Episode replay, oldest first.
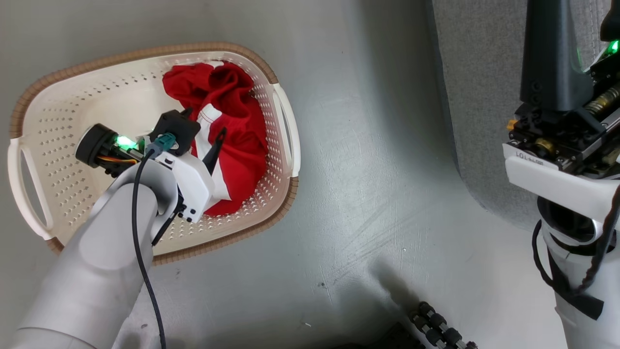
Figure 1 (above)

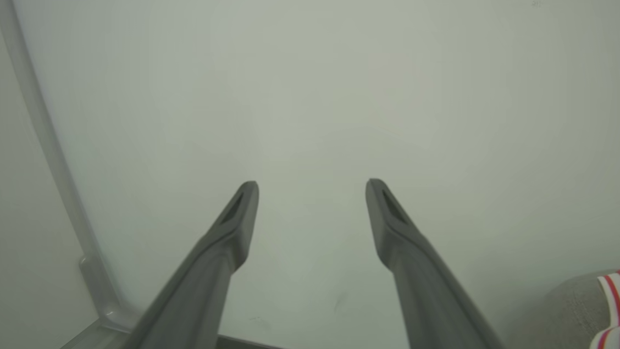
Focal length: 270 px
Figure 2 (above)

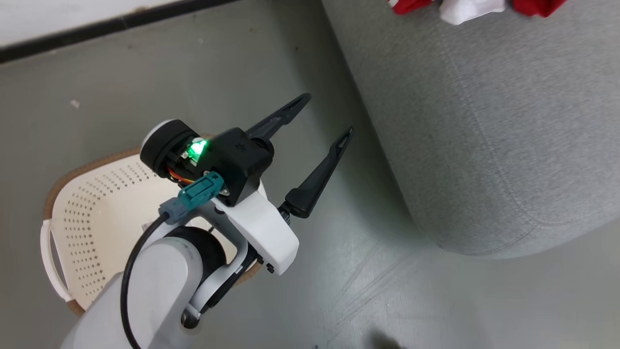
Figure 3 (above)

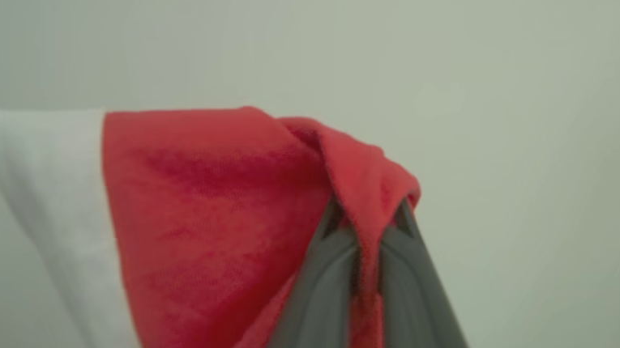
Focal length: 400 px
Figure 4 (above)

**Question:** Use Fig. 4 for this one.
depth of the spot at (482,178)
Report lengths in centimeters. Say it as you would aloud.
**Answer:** forty-six centimetres

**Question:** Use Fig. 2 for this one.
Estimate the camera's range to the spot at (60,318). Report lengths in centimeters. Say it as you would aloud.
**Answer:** fifty-six centimetres

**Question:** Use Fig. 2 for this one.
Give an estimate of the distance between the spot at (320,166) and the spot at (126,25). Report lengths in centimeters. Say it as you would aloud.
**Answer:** thirty-seven centimetres

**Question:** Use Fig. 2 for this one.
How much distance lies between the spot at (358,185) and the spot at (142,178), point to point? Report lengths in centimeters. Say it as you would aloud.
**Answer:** thirty-nine centimetres

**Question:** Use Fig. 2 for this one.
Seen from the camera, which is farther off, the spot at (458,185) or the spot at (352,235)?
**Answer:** the spot at (352,235)

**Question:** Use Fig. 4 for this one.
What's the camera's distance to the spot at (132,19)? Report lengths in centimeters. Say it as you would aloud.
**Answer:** thirty-one centimetres

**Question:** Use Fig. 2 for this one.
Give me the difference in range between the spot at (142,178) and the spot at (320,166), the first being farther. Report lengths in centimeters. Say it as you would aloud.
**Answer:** nine centimetres

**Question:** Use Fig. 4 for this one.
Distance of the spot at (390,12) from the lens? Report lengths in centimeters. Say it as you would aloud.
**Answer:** thirty-six centimetres

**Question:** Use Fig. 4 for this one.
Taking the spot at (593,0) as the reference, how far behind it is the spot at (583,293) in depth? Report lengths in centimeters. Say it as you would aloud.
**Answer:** eighteen centimetres

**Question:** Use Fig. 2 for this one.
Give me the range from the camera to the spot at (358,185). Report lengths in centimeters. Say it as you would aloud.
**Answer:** thirty-eight centimetres

